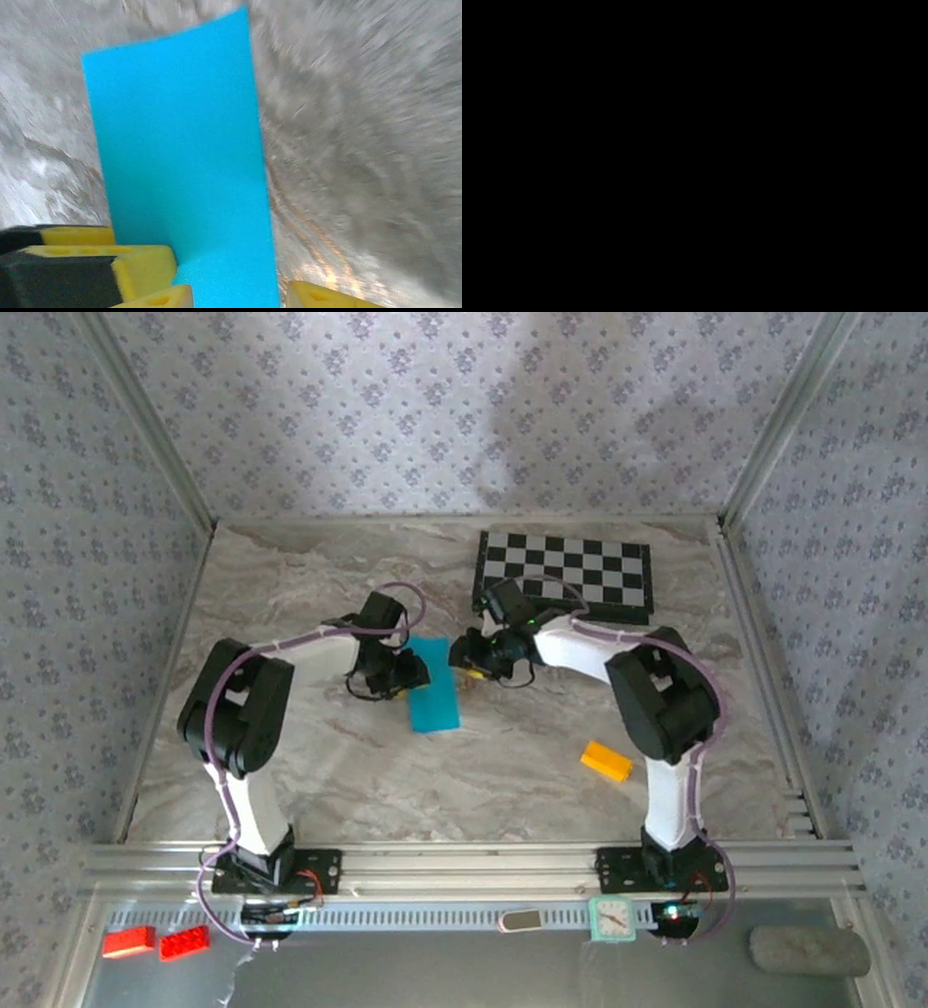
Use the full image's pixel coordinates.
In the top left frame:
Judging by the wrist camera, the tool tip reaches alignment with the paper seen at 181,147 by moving up.
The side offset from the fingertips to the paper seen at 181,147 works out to 26 mm left.
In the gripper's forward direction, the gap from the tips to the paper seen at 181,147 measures 65 mm.
